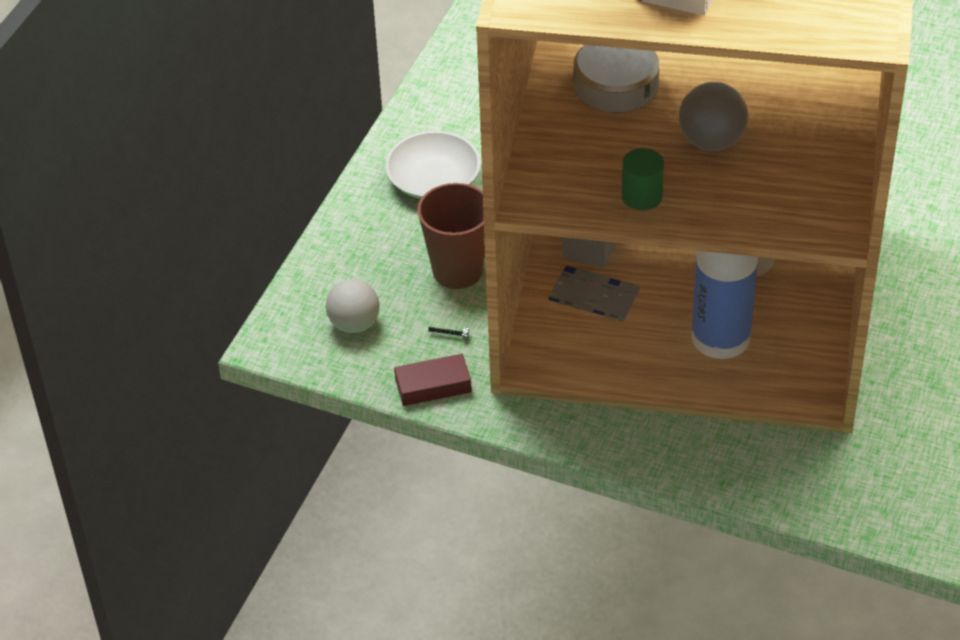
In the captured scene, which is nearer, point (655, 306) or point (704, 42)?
point (704, 42)

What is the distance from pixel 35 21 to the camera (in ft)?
7.227

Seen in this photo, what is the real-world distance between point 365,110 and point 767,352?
1051 mm

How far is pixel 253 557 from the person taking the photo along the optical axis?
320.3cm

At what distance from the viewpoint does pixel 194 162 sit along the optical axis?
2646 millimetres

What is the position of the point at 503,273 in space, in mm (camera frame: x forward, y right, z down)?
(2164, 23, -46)

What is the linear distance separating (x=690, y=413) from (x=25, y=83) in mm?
752

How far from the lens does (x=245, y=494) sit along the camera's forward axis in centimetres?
310.4

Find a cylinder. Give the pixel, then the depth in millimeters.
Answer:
[642, 179], 2035 millimeters

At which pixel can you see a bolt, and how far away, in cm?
(451, 332), 229.2 cm

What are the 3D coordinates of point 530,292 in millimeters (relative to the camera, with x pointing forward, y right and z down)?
(2324, 54, -29)

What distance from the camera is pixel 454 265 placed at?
7.581ft

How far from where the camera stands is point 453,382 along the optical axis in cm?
222.9

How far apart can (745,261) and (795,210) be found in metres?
0.111

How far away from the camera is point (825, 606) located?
3.186 metres

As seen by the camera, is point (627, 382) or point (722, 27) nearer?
point (722, 27)

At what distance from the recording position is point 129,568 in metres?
2.792

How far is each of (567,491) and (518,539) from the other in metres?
0.117

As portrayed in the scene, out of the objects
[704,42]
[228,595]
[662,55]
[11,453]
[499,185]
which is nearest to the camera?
[704,42]
